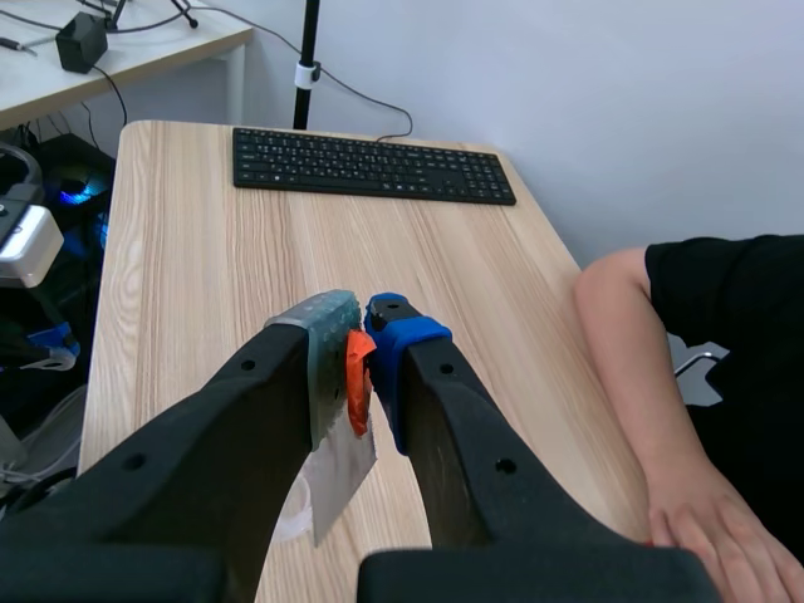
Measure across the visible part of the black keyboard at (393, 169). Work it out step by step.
Actual size ~ 41.0 cm
Edge pixels: (233, 157), (506, 179)
Apparent size = sqrt((506 - 233)**2 + (179 - 157)**2) = 274 px
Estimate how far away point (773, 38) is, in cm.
59.4
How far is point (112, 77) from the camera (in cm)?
71.9
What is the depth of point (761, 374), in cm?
49.6
